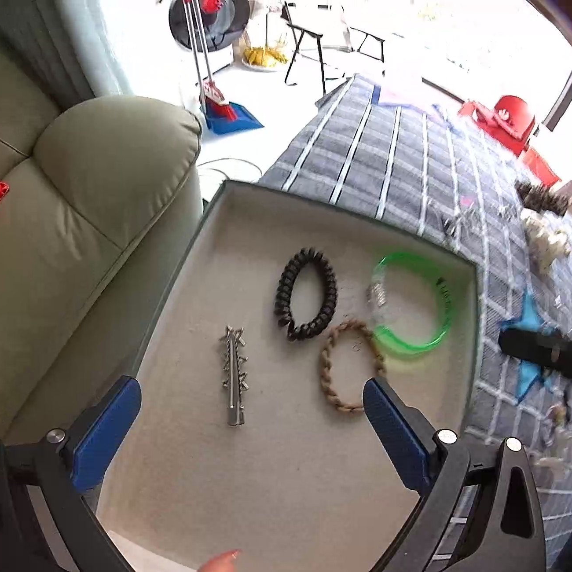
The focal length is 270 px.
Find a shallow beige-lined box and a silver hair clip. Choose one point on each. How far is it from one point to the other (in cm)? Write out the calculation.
Shallow beige-lined box: pixel (292, 505), depth: about 14.0 cm
Silver hair clip: pixel (234, 374), depth: about 16.7 cm
Gap in the image plane: about 9.6 cm
Depth gap = 16.7 - 14.0 = 2.7 cm
Total distance = sqrt(gap in the image plane^2 + depth gap^2) = sqrt(9.6^2 + 2.7^2) = 10.0 cm
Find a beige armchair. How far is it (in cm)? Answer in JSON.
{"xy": [50, 246], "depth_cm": 31.5}
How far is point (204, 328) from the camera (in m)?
0.18
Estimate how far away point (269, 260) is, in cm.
19.6
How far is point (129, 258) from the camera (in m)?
0.42
